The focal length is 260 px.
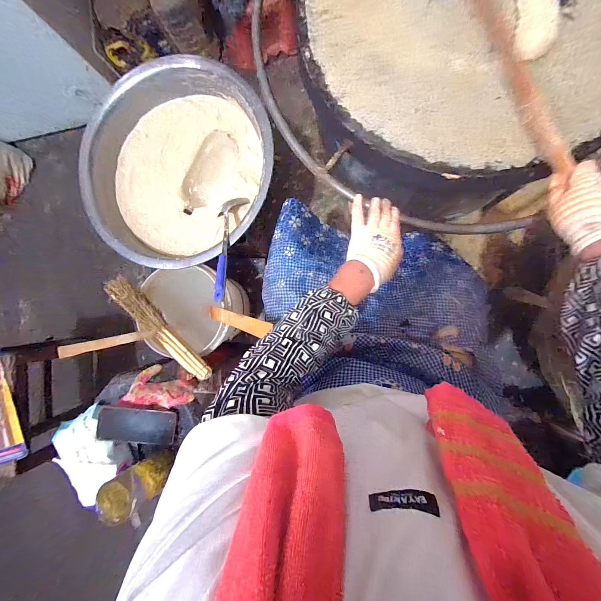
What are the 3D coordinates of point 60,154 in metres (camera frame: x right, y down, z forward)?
(-1.124, -0.683, 1.224)

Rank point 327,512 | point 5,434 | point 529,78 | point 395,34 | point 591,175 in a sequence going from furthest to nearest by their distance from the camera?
point 5,434, point 395,34, point 529,78, point 591,175, point 327,512

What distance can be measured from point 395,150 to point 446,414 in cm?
42.9

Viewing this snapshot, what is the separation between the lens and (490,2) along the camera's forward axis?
0.428 meters

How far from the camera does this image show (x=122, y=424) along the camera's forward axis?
1.943 feet

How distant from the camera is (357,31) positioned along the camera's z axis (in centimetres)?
45.9

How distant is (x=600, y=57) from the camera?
1.380ft

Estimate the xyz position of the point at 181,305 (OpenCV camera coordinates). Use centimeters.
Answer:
(-33.5, 1.3, 73.4)

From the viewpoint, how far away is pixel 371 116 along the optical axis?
0.457 m

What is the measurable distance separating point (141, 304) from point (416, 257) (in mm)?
679

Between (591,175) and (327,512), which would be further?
(591,175)

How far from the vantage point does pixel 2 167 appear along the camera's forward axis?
1.135 meters

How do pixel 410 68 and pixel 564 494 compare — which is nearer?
pixel 564 494

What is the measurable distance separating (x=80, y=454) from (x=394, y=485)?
0.678 metres

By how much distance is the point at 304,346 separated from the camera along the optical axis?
0.351m

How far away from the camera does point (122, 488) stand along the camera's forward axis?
1.947ft

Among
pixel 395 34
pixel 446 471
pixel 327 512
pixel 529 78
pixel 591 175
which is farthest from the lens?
pixel 395 34

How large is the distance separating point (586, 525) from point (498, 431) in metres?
0.073

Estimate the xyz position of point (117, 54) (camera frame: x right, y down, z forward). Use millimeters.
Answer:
(-642, -862, 914)

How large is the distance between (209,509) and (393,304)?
444 millimetres

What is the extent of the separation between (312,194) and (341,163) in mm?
379

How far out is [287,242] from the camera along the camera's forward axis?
1.699 ft
